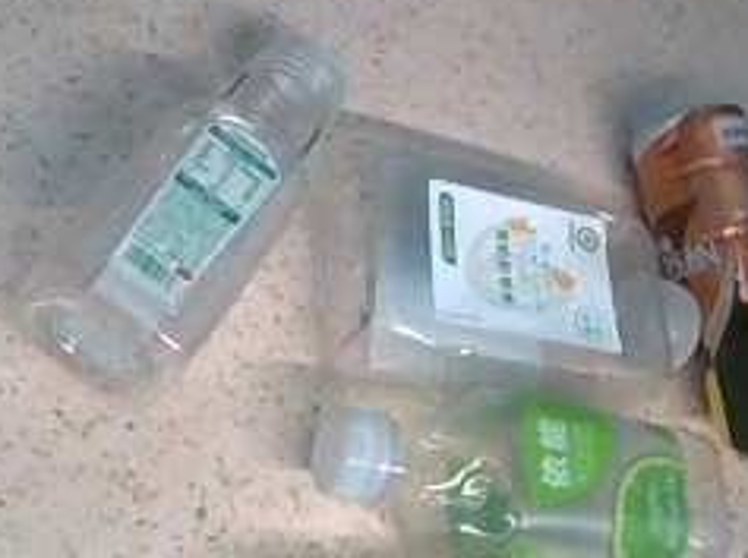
The white-capped bottle @ [172, 241] lands on which side, left or right, if the image is flipped top-to-bottom? Answer: Left.
Which direction, left or right, would a camera pan that heads away from the white-capped bottle @ [172, 241]? Answer: Right.
